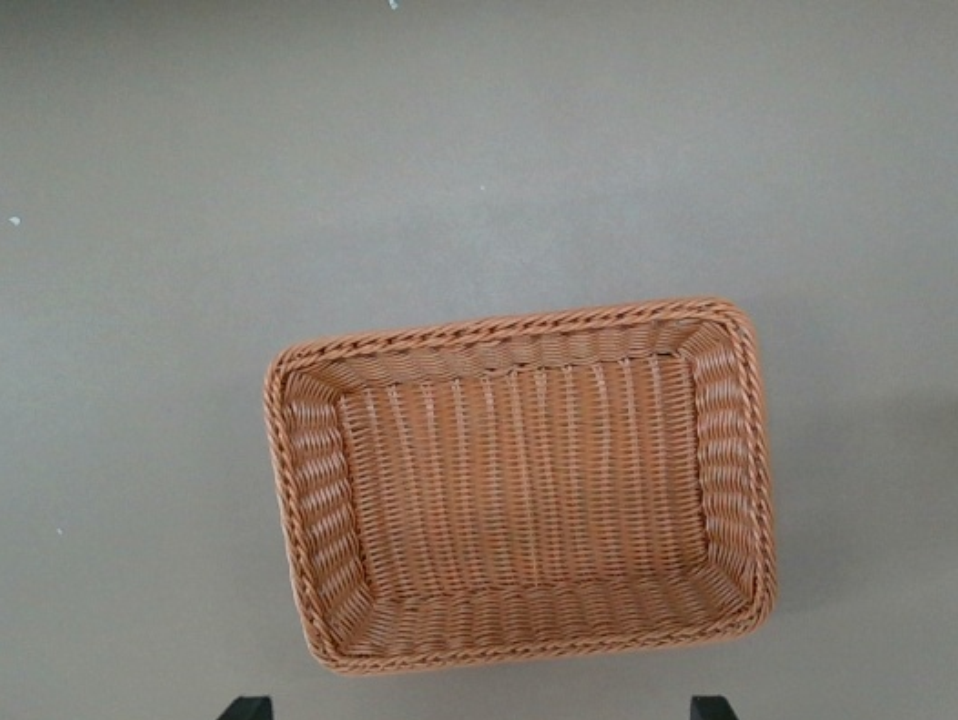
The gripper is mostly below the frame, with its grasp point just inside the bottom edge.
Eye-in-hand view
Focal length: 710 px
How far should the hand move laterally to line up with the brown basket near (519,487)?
0.3 cm to the right

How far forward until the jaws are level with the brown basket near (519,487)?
38.7 cm

